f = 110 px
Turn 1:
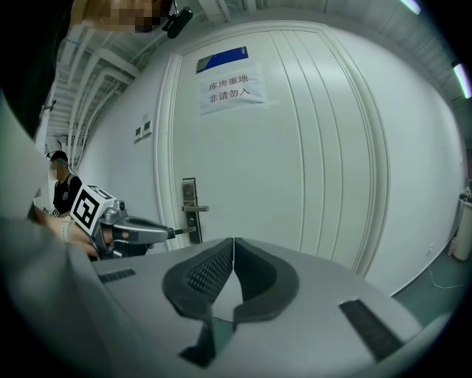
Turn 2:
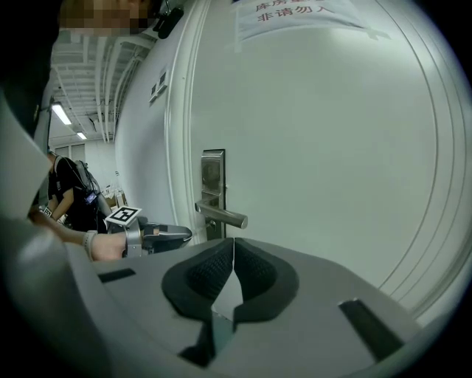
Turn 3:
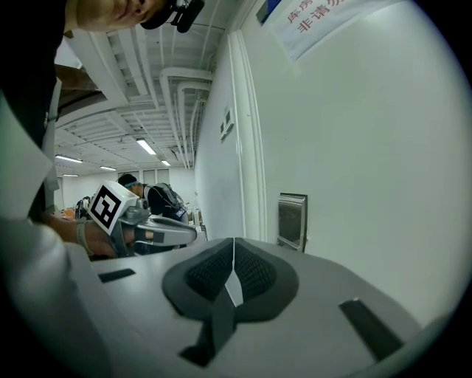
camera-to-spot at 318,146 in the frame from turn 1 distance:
343 millimeters.
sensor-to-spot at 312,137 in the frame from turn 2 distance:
146 millimeters.
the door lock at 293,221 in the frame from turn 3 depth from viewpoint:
207 millimeters.
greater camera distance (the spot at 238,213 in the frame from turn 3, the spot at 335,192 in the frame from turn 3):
The spot at 238,213 in the frame from turn 3.
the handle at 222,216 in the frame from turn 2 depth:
193 millimeters.
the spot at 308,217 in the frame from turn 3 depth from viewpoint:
183 millimeters.
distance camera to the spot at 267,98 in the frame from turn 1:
371 millimeters.
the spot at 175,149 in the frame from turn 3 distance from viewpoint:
2722 millimeters.
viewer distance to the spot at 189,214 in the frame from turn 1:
497 millimeters.
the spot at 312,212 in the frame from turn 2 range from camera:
168 millimeters.
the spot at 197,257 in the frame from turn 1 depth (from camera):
68 millimeters.
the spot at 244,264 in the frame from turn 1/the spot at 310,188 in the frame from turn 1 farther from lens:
The spot at 310,188 in the frame from turn 1.
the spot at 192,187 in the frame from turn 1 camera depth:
482 millimeters.
